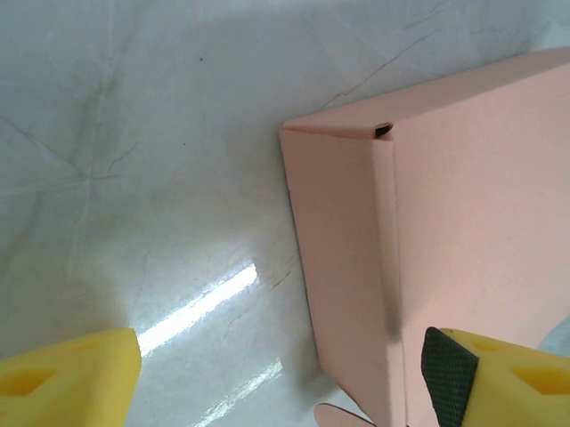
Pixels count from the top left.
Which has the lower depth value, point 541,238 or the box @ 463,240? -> The box @ 463,240.
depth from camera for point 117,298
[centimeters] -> 9.7 centimeters.
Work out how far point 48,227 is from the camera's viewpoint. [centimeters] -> 8.4 centimeters.
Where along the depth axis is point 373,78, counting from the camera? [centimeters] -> 12.5 centimeters.
